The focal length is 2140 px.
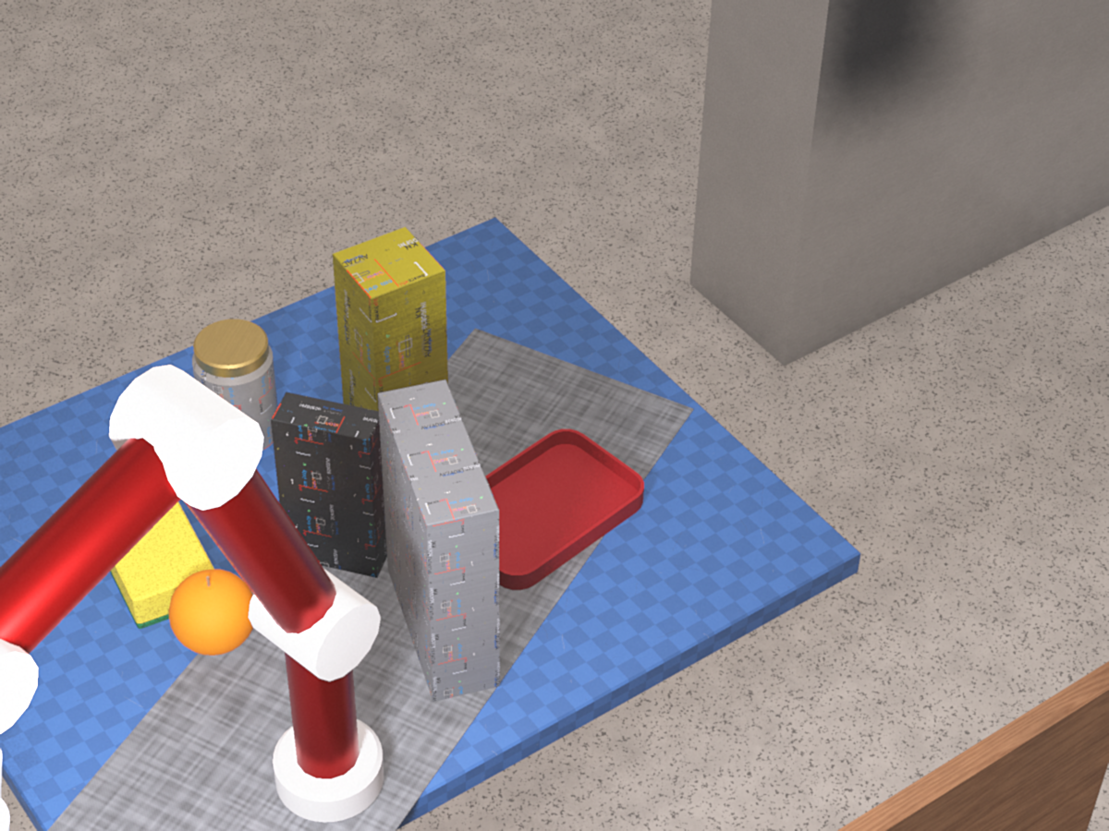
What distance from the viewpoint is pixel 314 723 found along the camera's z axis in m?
1.615

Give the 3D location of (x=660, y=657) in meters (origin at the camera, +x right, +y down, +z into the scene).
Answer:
(0.089, 0.205, 1.804)

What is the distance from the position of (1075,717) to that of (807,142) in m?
1.427

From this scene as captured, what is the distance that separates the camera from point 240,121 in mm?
3626

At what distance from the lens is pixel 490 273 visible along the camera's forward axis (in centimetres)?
216.3

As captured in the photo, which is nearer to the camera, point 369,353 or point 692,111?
point 369,353

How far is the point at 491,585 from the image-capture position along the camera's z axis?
5.532ft

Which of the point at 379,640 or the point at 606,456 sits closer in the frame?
the point at 379,640

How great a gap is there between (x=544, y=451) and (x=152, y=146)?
179.7 cm

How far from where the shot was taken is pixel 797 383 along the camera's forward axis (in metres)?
3.175

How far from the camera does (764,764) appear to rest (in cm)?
266.8

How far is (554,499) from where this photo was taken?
192.9 centimetres

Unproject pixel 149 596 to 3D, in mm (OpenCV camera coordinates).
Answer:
(-341, 153, 1796)

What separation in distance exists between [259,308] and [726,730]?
3.435ft

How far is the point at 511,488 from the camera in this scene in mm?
1939

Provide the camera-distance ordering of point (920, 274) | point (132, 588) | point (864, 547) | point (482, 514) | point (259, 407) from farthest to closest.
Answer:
point (920, 274)
point (864, 547)
point (259, 407)
point (132, 588)
point (482, 514)

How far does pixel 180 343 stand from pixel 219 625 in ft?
4.986
